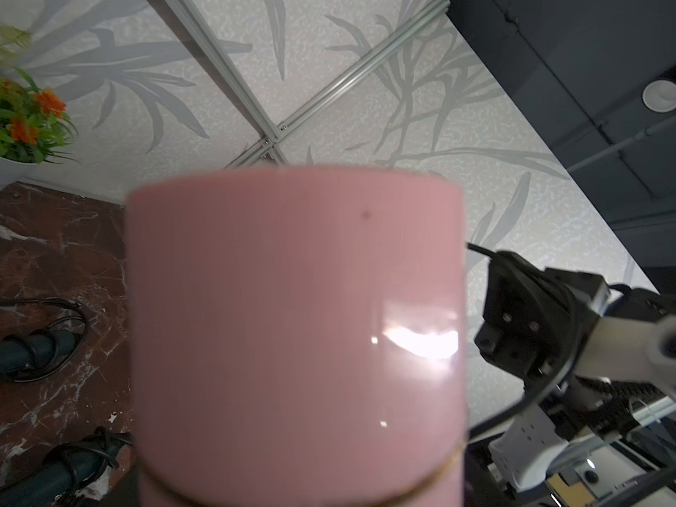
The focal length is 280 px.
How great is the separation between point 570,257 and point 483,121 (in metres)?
0.38

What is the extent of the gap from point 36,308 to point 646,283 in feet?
3.93

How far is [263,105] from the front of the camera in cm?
70.2

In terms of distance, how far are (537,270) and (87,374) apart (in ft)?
1.79

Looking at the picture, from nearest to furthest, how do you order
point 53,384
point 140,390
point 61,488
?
point 140,390
point 61,488
point 53,384

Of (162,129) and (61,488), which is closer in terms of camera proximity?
(61,488)

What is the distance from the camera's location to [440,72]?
2.645ft

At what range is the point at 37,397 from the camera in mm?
305

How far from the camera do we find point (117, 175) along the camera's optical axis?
58.9cm

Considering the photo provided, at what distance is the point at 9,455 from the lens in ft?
0.86

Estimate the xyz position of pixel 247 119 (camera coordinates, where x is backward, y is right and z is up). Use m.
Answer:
(-0.710, -0.235, 0.322)

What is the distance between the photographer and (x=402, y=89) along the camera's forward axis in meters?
0.81

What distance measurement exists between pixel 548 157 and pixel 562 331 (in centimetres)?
70.0

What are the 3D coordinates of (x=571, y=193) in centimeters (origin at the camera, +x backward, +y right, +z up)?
(-76.3, 57.1, 13.9)

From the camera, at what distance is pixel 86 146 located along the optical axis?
0.49 meters

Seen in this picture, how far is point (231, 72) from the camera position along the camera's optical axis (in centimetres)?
52.6

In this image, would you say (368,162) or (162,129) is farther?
(368,162)

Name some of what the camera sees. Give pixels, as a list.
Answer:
- barrel (292, 328)
